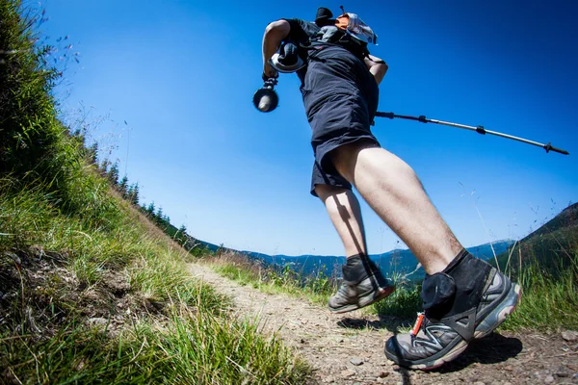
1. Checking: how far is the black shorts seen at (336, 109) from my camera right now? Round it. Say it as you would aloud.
one hundred sixteen centimetres
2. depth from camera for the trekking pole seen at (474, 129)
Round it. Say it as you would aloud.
one hundred sixty-nine centimetres
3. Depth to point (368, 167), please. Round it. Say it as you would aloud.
one hundred five centimetres
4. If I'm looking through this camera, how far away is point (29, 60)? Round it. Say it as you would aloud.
two hundred thirteen centimetres
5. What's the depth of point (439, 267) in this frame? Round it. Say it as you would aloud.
ninety-seven centimetres
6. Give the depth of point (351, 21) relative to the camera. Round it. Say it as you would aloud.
one hundred sixty centimetres
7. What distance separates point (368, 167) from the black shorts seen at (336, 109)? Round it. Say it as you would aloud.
twenty-four centimetres
